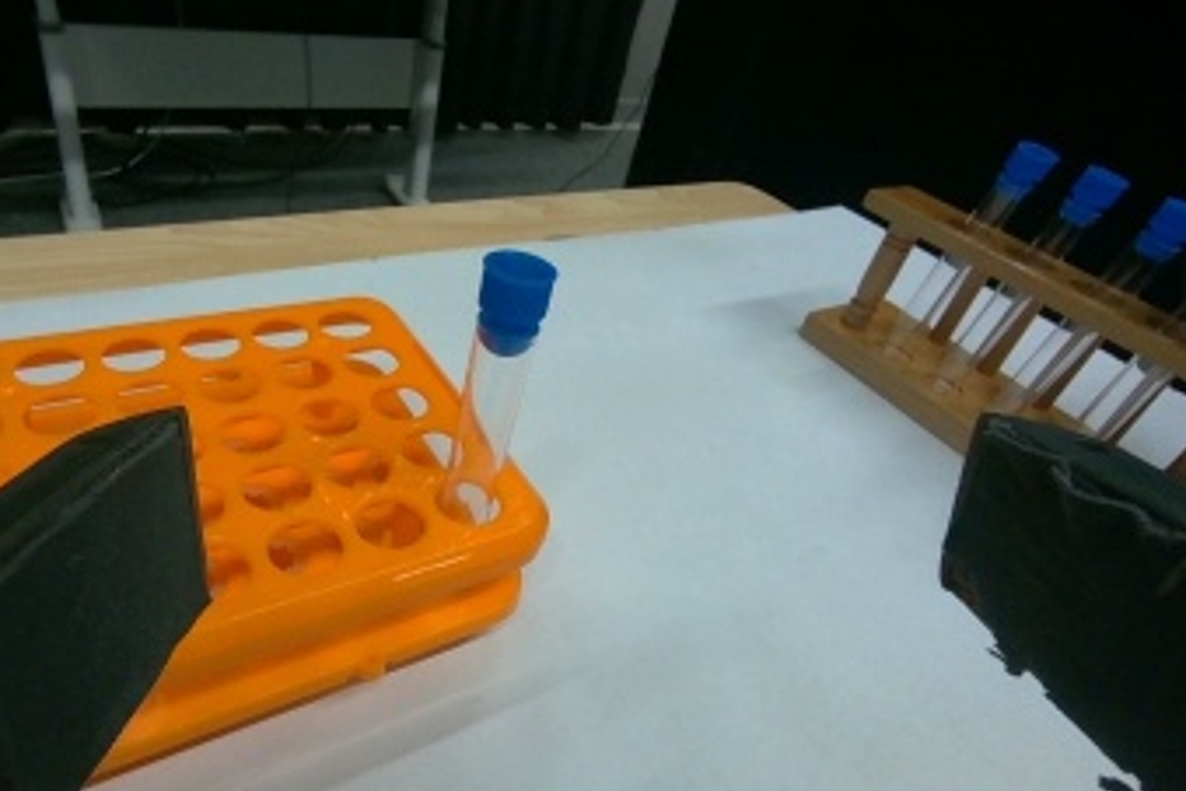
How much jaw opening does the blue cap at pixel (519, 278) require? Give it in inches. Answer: Probably around 0.6 inches.
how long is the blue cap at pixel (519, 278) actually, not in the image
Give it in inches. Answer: Roughly 0.9 inches.
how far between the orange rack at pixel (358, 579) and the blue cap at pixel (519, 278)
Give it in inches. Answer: My estimate is 3.1 inches.
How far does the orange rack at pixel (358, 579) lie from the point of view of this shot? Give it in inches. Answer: 7.0 inches from the camera.
